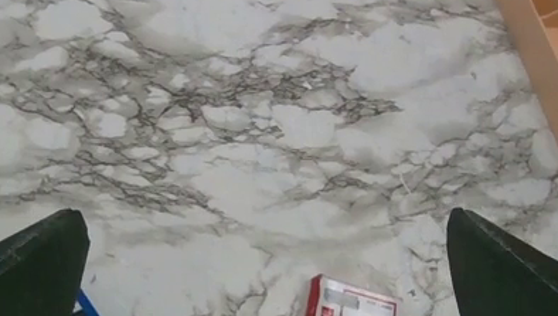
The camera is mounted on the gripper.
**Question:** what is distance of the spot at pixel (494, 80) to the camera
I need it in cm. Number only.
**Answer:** 61

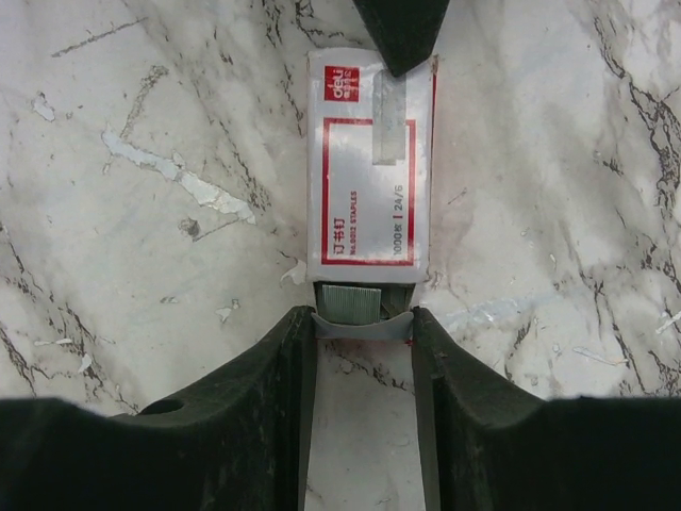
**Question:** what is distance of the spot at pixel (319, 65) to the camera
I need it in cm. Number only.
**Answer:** 13

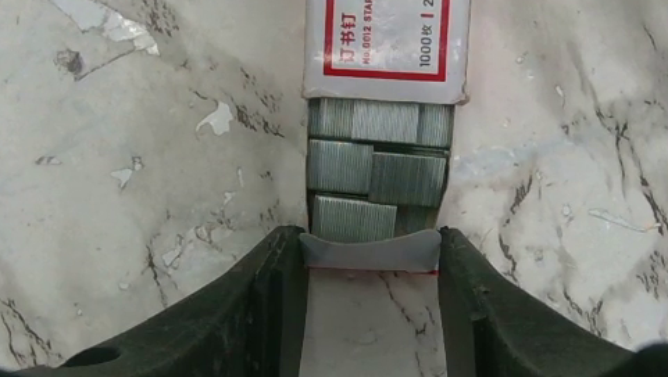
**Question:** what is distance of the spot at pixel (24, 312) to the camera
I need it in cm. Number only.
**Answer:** 16

